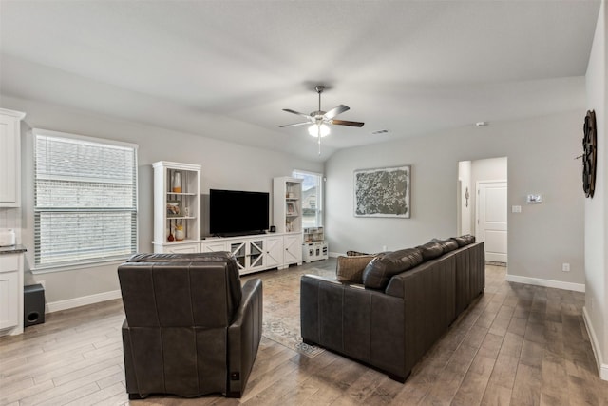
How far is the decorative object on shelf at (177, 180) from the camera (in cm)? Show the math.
Endpoints: (176, 171), (176, 193)
Physical size ≈ 34.6 cm
Apparent size = 193 − 171 = 22 px
Focal length ≈ 300 px
Depth = focal length × physical size / apparent size = 300 × 34.6 / 22 = 471.8 cm
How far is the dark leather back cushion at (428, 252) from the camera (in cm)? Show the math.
Endpoints: (421, 254), (441, 246)
Physical size ≈ 20.9 cm
Apparent size = √((441 − 421)² + (254 − 246)²) = 22 px
Depth = focal length × physical size / apparent size = 300 × 20.9 / 22 = 285.0 cm
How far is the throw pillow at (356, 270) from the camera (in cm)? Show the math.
Endpoints: (337, 257), (374, 257)
Physical size ≈ 31.5 cm
Apparent size = 374 − 337 = 37 px
Depth = focal length × physical size / apparent size = 300 × 31.5 / 37 = 255.4 cm
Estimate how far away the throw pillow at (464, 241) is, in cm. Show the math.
Endpoints: (450, 238), (475, 240)
Physical size ≈ 32.4 cm
Apparent size = √((475 − 450)² + (240 − 238)²) = 25 px
Depth = focal length × physical size / apparent size = 300 × 32.4 / 25 = 388.8 cm
